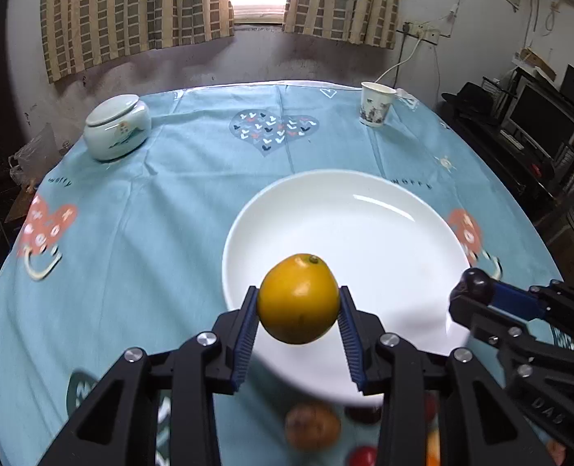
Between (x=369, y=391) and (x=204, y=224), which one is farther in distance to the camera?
(x=204, y=224)

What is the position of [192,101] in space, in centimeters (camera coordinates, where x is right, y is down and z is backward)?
(-21.7, -29.6, -48.5)

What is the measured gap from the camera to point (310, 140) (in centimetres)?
40.7

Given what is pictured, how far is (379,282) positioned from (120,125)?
0.440m

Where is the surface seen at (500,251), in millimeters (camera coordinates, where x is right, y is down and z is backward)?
(318, 31, -273)

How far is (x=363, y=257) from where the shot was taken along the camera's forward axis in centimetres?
25.9

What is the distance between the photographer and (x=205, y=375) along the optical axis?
6.4 centimetres

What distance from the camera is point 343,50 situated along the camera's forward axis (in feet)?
2.857

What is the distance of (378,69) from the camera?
3.087ft

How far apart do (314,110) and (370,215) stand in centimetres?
29.8

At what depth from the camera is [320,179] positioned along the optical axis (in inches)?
11.65

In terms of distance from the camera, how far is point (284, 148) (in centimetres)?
38.8

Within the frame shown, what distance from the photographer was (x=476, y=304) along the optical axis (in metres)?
0.108

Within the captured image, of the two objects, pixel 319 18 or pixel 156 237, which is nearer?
pixel 156 237

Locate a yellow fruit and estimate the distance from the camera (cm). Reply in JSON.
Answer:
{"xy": [297, 298], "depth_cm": 9.7}

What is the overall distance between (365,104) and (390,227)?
295 millimetres

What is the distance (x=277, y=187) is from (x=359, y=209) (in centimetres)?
10.3

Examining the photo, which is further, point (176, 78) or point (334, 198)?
point (176, 78)
